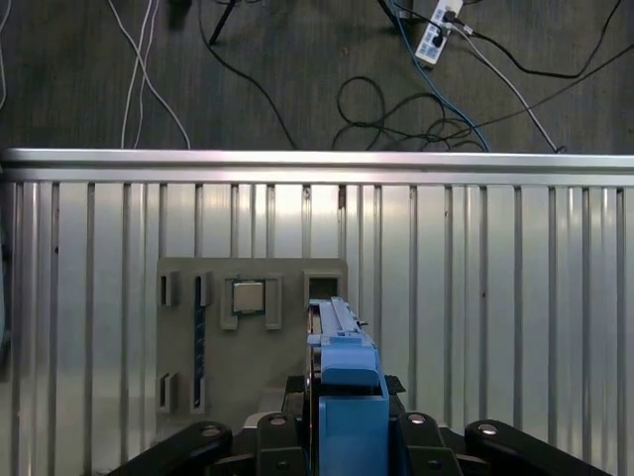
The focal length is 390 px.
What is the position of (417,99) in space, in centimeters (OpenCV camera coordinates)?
(34.1, -47.3, 129.9)

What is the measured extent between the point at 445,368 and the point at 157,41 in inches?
53.17

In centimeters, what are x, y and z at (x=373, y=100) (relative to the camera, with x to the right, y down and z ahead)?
(19.6, -46.8, 129.5)

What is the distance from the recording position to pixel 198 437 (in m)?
0.104

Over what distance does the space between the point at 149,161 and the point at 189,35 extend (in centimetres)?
106.6

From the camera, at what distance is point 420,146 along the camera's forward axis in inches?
51.10

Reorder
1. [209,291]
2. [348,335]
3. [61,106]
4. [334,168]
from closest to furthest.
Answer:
[348,335] < [209,291] < [334,168] < [61,106]

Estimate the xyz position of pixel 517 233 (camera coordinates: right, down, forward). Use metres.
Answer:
(0.233, -0.010, 0.448)

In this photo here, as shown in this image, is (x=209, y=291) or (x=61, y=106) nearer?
(x=209, y=291)

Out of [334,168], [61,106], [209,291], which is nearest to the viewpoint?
[209,291]

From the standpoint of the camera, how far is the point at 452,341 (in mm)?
441

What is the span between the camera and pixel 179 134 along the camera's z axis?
1286 mm

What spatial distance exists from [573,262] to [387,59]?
3.478 ft

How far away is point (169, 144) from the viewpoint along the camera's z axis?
4.216 feet

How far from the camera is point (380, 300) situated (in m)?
0.442

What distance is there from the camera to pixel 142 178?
1.435 feet

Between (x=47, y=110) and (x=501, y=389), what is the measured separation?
1.504 meters

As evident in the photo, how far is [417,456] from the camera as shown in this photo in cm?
9.5

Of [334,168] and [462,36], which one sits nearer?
[334,168]

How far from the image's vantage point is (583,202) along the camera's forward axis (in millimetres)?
450

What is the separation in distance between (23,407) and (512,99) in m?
1.479

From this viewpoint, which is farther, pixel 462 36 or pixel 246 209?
pixel 462 36

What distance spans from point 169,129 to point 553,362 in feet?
4.053
